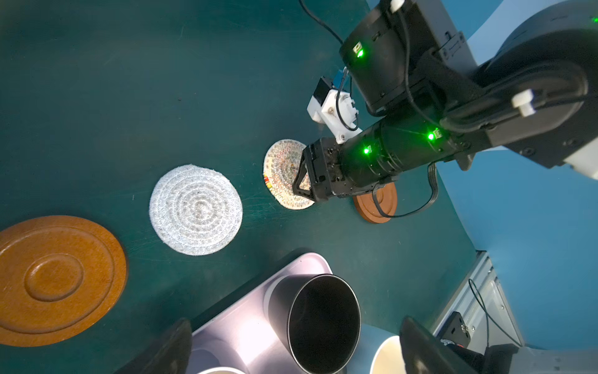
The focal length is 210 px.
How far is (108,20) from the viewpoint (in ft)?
0.83

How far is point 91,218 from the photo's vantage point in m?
0.22

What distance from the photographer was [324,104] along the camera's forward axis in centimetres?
25.3

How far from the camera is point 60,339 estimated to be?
0.625 ft

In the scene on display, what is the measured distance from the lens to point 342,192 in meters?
0.24

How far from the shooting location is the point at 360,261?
368 millimetres

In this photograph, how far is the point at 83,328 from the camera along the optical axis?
198mm

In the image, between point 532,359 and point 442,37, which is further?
point 532,359

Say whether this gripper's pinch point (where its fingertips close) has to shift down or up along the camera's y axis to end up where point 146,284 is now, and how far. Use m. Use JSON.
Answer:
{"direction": "down", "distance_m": 0.029}

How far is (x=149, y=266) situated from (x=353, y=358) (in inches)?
9.94

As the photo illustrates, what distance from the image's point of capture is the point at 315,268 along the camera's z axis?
323 millimetres

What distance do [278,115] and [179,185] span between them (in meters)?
0.18

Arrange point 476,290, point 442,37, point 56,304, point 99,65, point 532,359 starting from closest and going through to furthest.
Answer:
point 442,37 → point 56,304 → point 99,65 → point 532,359 → point 476,290

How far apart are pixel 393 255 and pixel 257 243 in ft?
0.89

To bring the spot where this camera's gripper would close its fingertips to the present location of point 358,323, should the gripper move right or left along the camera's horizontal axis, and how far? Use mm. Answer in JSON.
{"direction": "right", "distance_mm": 69}

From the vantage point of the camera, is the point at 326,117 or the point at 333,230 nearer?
the point at 326,117

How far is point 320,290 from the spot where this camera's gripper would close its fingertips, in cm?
18.3

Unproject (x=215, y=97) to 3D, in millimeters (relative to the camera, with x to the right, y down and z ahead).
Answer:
(-113, -144, 298)

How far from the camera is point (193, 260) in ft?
0.83

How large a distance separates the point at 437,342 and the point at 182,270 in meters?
0.25

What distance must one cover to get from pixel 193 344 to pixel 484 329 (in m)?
0.64

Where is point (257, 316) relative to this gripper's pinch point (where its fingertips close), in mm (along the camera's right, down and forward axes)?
(-48, 84, 181)

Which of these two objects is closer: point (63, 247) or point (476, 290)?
point (63, 247)

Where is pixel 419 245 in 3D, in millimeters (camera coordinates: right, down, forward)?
(265, 79, 444)

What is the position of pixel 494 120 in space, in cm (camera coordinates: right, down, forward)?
(12.1, -4.9, 12.7)

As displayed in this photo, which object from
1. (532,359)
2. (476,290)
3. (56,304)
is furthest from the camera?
(476,290)

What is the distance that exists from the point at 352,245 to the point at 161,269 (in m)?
0.28
